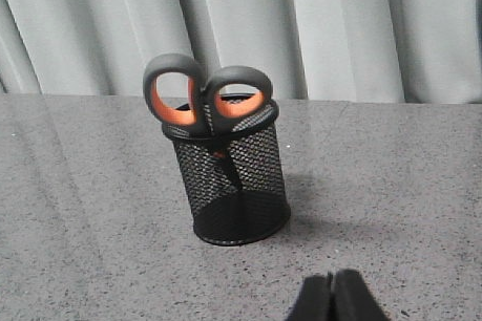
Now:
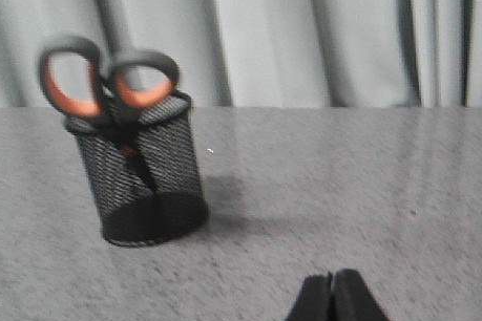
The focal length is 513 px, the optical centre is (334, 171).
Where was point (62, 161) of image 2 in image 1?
[152, 153]
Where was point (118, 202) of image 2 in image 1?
[208, 200]
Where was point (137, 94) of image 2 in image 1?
[232, 107]
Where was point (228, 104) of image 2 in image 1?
[303, 97]
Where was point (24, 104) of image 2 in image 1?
[113, 91]
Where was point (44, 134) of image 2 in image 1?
[134, 124]
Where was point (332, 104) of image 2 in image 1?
[406, 99]
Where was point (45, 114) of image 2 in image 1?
[134, 104]
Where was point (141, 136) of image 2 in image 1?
[232, 143]
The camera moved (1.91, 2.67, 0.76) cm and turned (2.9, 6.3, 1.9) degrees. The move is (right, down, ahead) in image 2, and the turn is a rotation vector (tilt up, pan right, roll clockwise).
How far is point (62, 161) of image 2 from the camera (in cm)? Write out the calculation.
Match in image 1: (152, 153)
Lens distortion: small
Corrected for the turn = (152, 153) rotated by (-2.9, -6.3, -1.9) degrees = (86, 186)
Shift in y = 186 - 161 = 25 px
Pixels from centre = 186 - 171 = 15 px
Depth = (focal length * move down - pixels from centre * move ahead) / shift = (513 * 2.67 - 15 * 0.76) / 25 = (1369.71 - 11.4) / 25 = 1358.31 / 25 = 54.3 cm
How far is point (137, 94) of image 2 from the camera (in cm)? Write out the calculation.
Match in image 1: (232, 107)
Lens distortion: small
Corrected for the turn = (232, 107) rotated by (-2.9, -6.3, -1.9) degrees = (171, 136)
Shift in y = 136 - 94 = 42 px
Pixels from centre = 136 - 171 = -35 px
Depth = (focal length * move down - pixels from centre * move ahead) / shift = (513 * 2.67 - (-35) * 0.76) / 42 = (1369.71 - (-26.6)) / 42 = 1396.31 / 42 = 33.2 cm
